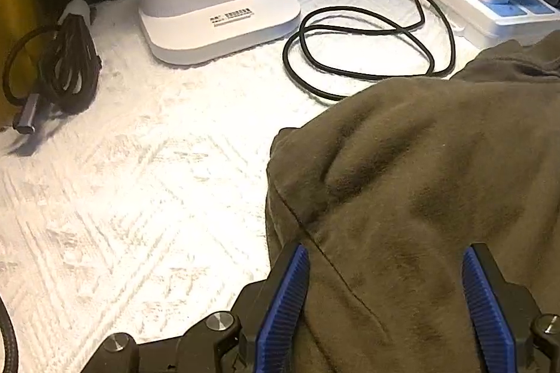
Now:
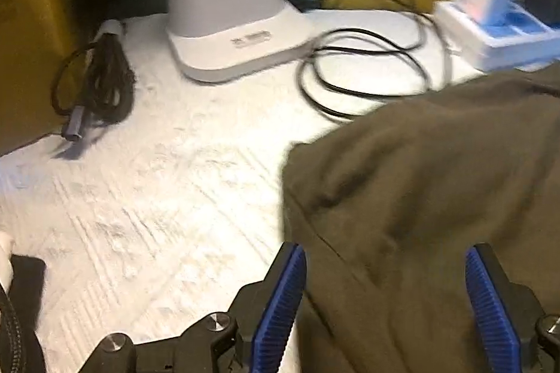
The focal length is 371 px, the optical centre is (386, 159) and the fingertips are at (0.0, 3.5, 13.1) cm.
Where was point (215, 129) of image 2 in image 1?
[186, 116]
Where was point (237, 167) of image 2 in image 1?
[210, 159]
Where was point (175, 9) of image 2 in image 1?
out of view
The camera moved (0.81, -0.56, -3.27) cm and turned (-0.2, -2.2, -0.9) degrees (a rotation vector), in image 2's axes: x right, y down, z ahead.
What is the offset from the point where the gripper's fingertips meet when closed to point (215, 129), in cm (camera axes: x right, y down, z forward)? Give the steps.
Match in image 1: (186, 116)
Lens distortion: too large to triangulate
Depth by eye: about 19.2 cm
Right of the camera: about -9.6 cm
Down from the camera: about -1.7 cm
From the fingertips = (right, down, depth) - fingertips = (-9.6, -1.7, 19.2) - (0.0, 3.5, 13.1) = (-9.6, -5.2, 6.1) cm
Between the fingers? no
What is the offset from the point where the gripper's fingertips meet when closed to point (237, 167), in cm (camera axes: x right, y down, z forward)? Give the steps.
Match in image 1: (210, 159)
Lens distortion: too large to triangulate
Depth by eye: about 17.9 cm
Right of the camera: about -7.6 cm
Down from the camera: about 0.4 cm
From the fingertips = (right, down, depth) - fingertips = (-7.6, 0.4, 17.9) - (0.0, 3.5, 13.1) = (-7.6, -3.1, 4.8) cm
Between the fingers? no
